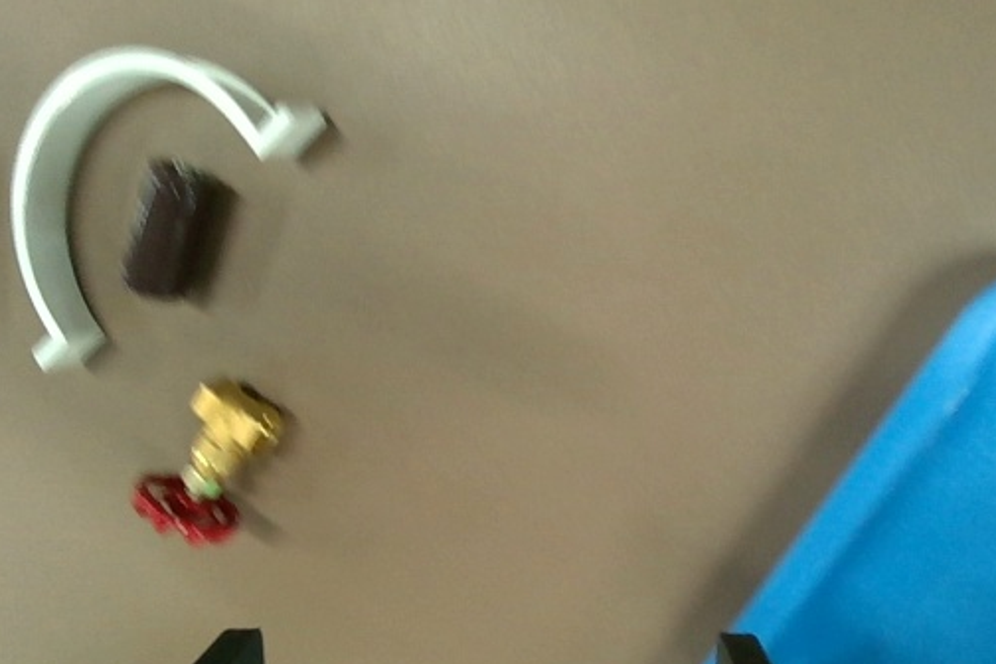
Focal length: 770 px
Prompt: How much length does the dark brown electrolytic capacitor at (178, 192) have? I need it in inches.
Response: 2.5 inches.

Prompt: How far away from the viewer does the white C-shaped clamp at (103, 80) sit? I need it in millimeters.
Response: 348 millimeters.

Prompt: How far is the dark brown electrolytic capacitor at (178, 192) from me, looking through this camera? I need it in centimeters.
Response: 34.3 centimeters.

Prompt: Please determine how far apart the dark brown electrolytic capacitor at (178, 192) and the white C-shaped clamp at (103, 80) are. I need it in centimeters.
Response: 6.5 centimeters.

